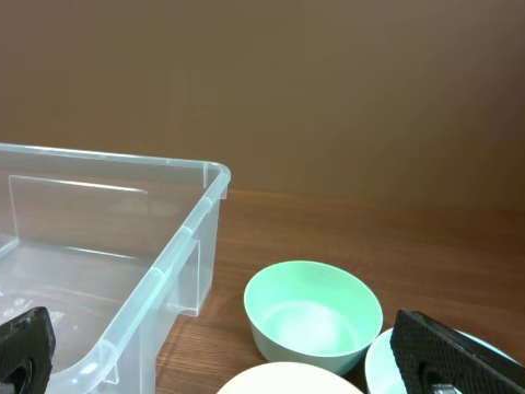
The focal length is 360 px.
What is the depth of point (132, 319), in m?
0.178
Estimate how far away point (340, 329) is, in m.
0.338
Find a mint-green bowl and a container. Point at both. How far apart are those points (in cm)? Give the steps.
Mint-green bowl: pixel (312, 305), depth ≈ 36.3 cm
Container: pixel (66, 230), depth ≈ 45.0 cm
Offset across the image ≈ 30.1 cm
Depth offset = 45.0 - 36.3 = 8.7 cm
Distance = sqrt(offset across the image^2 + depth offset^2) = sqrt(30.1^2 + 8.7^2) = 31.3 cm
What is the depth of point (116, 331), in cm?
16.9
